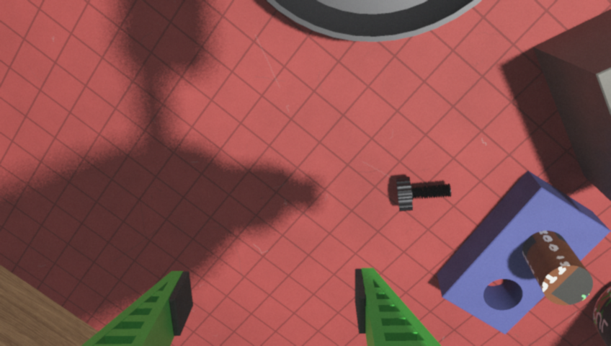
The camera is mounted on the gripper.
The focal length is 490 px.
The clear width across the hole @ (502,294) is 2.1 centimeters.
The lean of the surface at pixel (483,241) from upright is 0 degrees.
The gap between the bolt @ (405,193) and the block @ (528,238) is 2.9 centimeters.
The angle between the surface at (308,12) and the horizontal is 74 degrees.
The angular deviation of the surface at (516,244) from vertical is 90 degrees.
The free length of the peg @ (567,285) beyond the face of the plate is 3.4 centimeters.
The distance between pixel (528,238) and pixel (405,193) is 6.9 centimeters.
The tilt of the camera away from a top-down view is 23 degrees.
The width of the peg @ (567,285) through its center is 2.2 centimeters.
